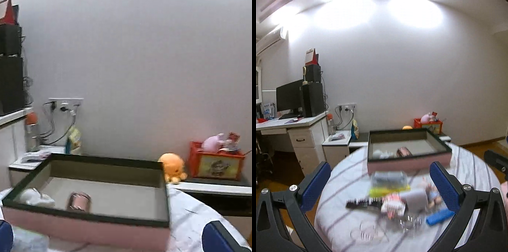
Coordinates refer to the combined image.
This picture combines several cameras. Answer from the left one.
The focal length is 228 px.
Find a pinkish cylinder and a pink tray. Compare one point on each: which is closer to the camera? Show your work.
Pinkish cylinder: at (79, 202), depth ≈ 38.9 cm
Pink tray: at (88, 230), depth ≈ 33.7 cm
Comparison: 33.7 < 38.9
Closer to the camera: pink tray
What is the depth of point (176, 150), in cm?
147.5
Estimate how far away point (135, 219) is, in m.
0.318
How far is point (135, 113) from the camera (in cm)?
144.5
